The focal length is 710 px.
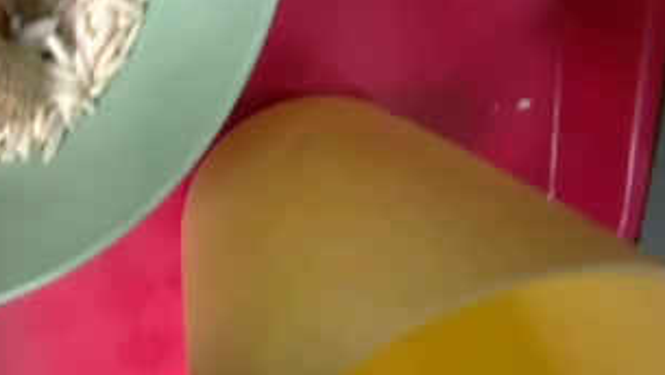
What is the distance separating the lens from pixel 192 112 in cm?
9.8

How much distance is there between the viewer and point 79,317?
15.7 cm

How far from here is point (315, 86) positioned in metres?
0.15

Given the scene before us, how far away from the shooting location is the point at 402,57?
154 millimetres

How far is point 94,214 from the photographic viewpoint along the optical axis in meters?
0.10

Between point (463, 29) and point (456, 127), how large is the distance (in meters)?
0.02

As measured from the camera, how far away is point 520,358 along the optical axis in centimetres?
13.9

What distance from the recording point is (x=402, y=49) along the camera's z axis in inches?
6.03

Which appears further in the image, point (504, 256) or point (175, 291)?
point (175, 291)

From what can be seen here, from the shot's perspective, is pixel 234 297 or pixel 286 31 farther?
pixel 286 31

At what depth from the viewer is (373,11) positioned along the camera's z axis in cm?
14.7

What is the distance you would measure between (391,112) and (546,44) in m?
0.04

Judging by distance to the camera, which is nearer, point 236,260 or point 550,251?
point 550,251

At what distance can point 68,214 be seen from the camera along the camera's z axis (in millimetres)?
103

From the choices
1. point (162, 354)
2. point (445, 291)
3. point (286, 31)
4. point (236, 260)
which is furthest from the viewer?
point (162, 354)

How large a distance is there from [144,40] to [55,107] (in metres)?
0.02

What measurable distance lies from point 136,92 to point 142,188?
0.02 m

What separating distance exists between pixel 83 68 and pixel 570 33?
0.11 meters

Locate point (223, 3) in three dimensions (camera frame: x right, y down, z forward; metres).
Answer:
(-0.015, -0.026, 0.099)

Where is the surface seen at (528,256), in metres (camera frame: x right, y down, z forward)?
(0.022, 0.008, 0.083)

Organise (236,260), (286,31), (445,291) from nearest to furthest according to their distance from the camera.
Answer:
(445,291), (236,260), (286,31)

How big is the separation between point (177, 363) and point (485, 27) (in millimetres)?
106

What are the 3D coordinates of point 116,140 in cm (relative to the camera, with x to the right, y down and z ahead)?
(-3.4, -0.7, 10.7)
